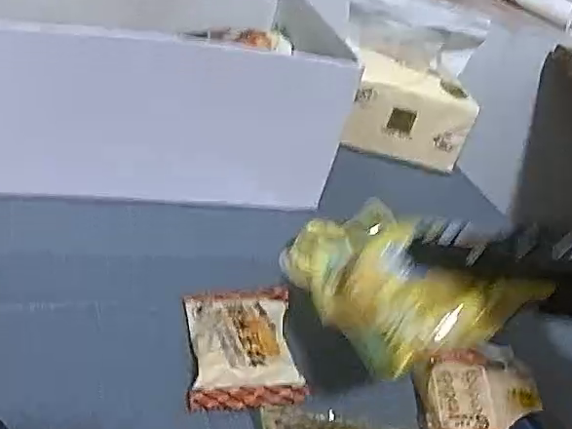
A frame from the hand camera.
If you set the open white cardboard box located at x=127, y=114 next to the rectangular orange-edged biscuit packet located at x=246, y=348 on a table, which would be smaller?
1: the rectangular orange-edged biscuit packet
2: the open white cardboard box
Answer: 1
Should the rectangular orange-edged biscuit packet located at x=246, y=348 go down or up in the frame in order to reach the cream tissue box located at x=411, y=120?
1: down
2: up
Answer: 2
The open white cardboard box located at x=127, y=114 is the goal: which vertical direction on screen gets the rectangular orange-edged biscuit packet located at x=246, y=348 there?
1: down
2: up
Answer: 2
